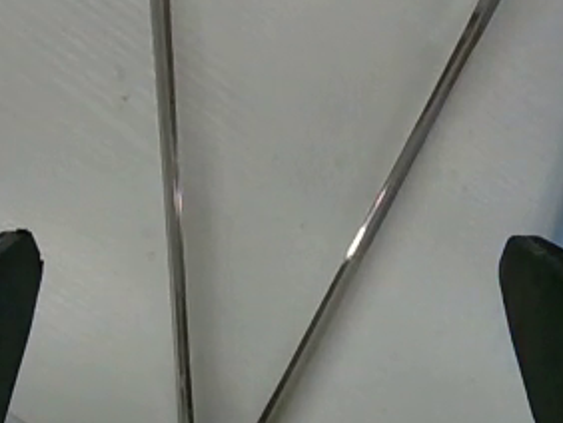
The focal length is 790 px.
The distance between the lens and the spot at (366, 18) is 0.271 metres.
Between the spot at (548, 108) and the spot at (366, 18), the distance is 0.071 metres.
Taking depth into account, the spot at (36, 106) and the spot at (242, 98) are 0.074 metres apart.
